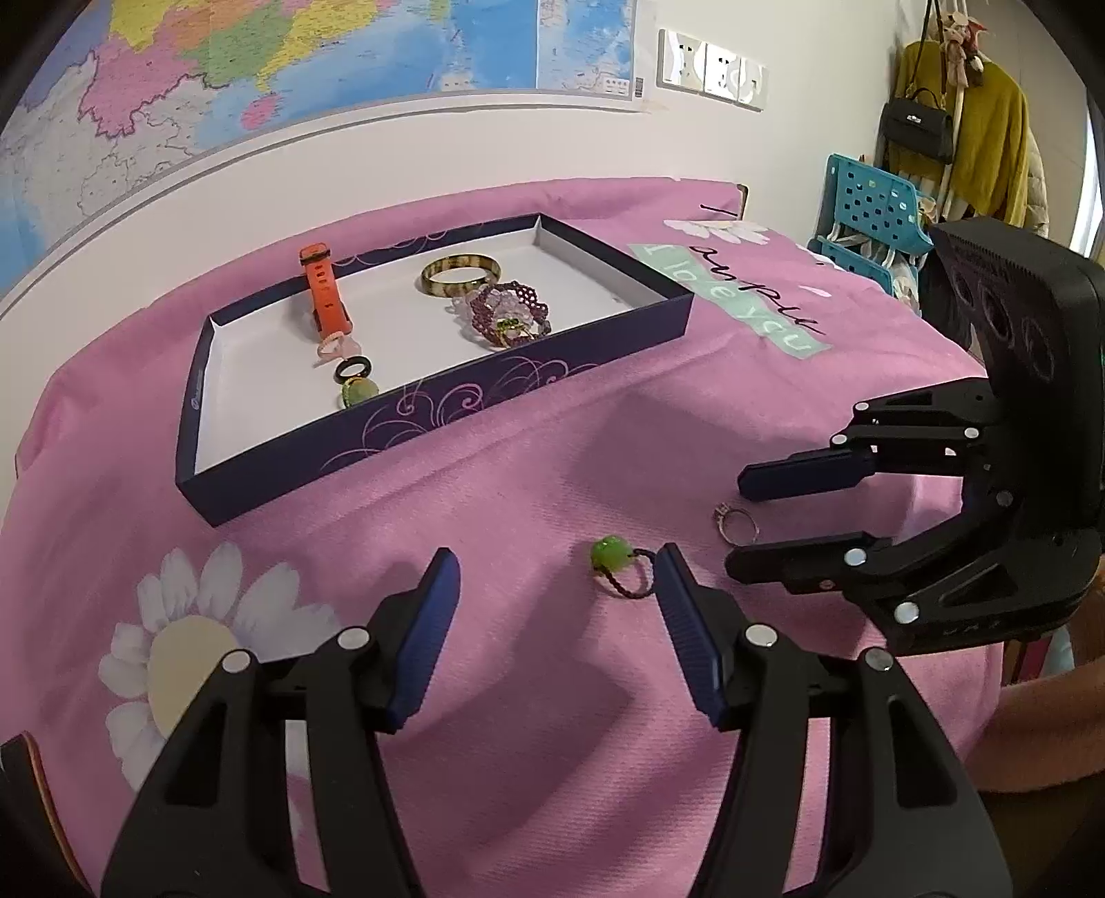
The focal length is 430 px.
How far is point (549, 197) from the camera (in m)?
0.409
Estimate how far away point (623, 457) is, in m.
0.189
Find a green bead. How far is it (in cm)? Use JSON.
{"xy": [612, 553], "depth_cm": 14.6}
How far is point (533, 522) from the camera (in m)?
0.164
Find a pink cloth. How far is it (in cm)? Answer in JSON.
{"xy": [558, 762], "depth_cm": 10.2}
